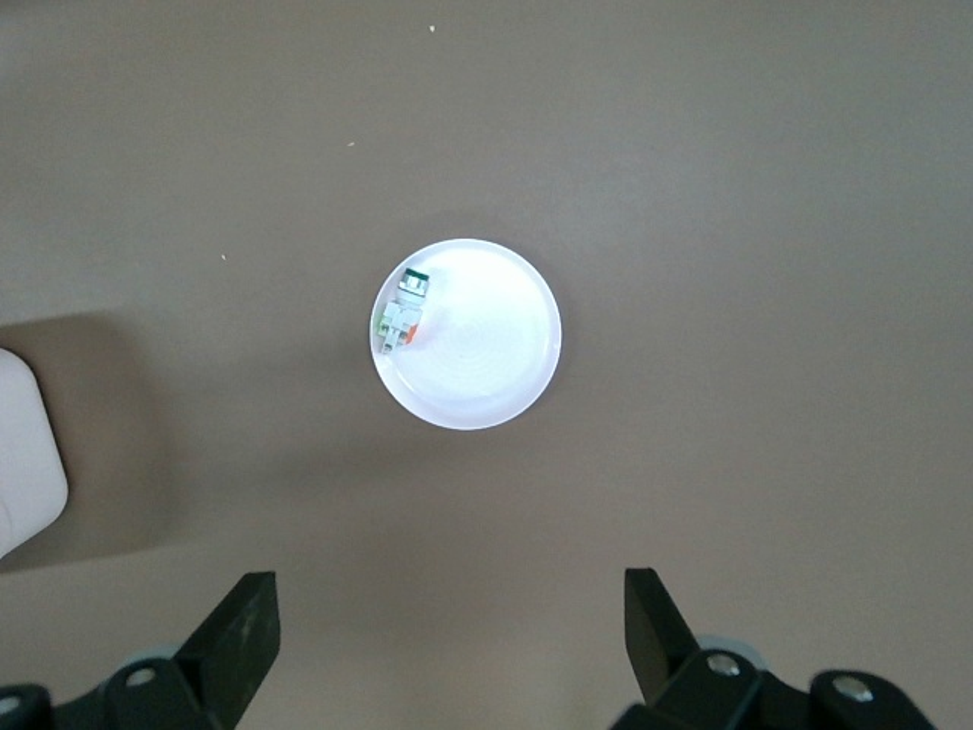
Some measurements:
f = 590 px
<question>What vertical jog, in the gripper frame, puts the fingertips in line with the plate seen at (x=481, y=356)? Reply in plain English.</question>
<answer>I'd say 21 millimeters up.</answer>
<question>Quick check: fingertips to the plate seen at (x=481, y=356), along the approach axis, how far? Reply in plain English.</question>
<answer>424 millimeters more.</answer>
